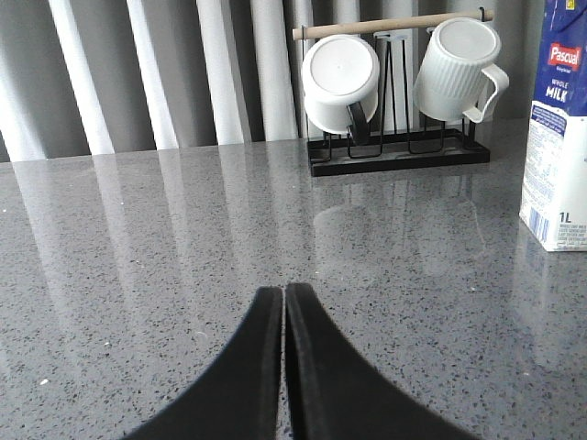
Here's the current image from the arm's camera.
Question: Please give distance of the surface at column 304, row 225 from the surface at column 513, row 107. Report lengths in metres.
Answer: 0.528

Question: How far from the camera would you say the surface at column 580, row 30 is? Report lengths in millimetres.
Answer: 292

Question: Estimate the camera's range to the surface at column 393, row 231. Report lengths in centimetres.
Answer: 41.2

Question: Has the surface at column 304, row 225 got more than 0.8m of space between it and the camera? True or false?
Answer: False

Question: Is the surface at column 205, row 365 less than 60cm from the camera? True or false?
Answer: True

